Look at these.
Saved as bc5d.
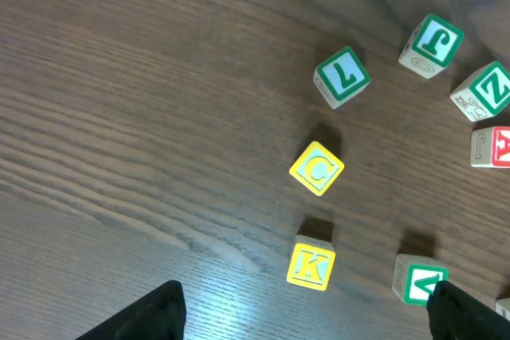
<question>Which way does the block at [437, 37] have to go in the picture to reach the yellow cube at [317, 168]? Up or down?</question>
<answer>down</answer>
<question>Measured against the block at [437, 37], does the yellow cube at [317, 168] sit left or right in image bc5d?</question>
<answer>left</answer>
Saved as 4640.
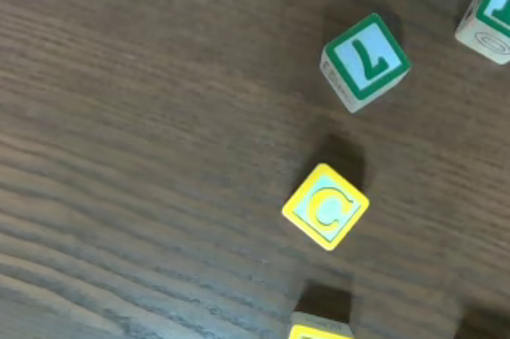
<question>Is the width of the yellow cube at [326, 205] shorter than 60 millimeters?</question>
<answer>yes</answer>
